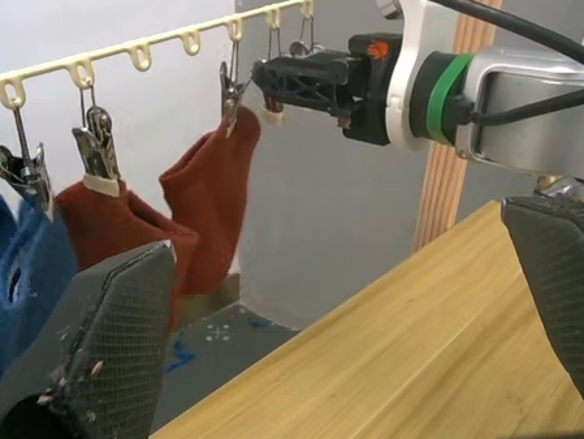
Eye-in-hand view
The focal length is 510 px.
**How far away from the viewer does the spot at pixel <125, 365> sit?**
about 7.8 cm

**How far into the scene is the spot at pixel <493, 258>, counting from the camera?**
about 56.4 cm

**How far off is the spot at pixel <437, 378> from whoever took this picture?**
about 42.0 cm

